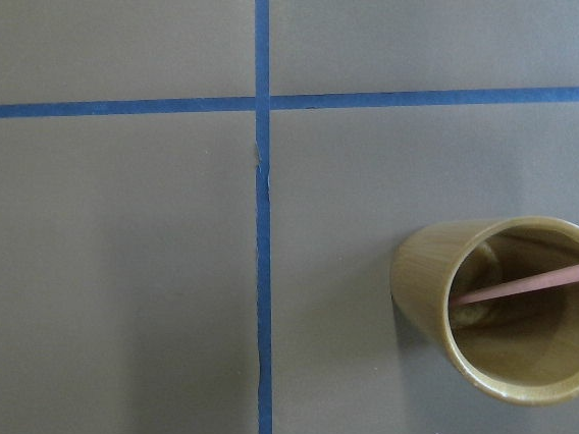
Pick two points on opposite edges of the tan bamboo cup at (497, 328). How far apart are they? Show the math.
True span ≈ 7.8 cm
Opposite edges: (497, 221), (497, 398)
Span in the image = 398 - 221 = 177 px
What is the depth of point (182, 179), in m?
0.35
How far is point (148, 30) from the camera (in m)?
0.35
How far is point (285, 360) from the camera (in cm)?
34.4
